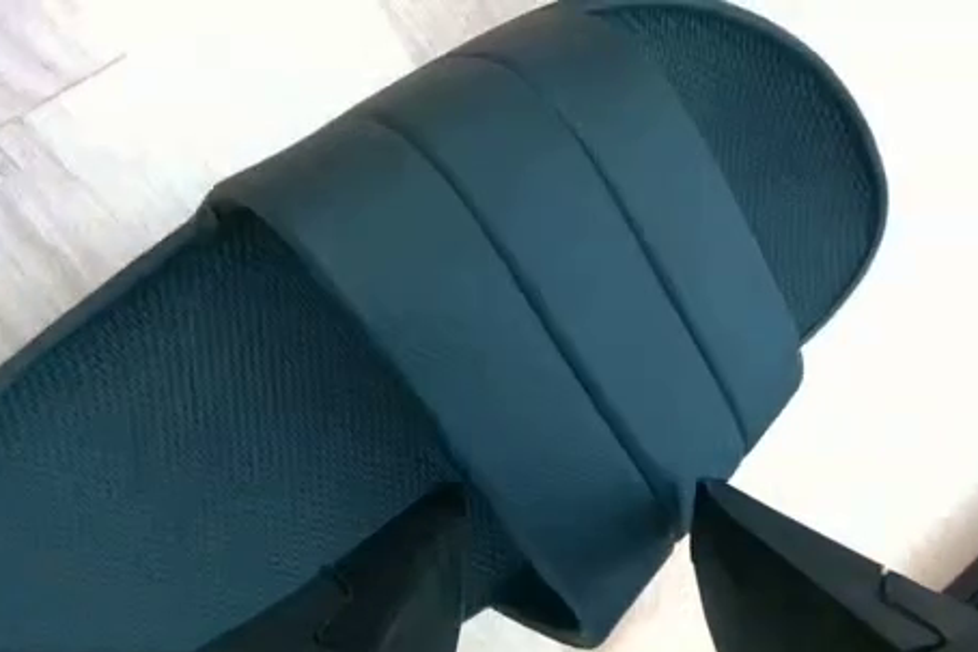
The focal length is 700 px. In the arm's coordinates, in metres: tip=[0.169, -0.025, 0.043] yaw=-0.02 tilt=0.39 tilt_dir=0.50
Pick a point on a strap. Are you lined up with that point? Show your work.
Strap: pixel (503, 211)
Going straight down, the gripper lands at: (572, 505)
Offset right in the picture ≈ -0.011 m
Offset up in the picture ≈ 0.045 m
Picture right, in the arm's axes = (cos(yaw), sin(yaw)) = (cos(-0.02), sin(-0.02)) = (1.000, -0.020)
Picture up, in the arm's axes = (-sin(yaw), cos(yaw)) = (0.020, 1.000)
Move = offset right * picture right + offset up * picture up = -0.011 * (1.000, -0.020) + 0.045 * (0.020, 1.000) = (-0.010, 0.045) m
Goal = tip + move = (0.169, -0.025) + (-0.010, 0.045) = (0.159, 0.020) m
Distance to move = sqrt((-0.010)^2 + 0.045^2) = 0.046 m
Lined up (within 0.02 m)? 0.046 >= 0.02, so no
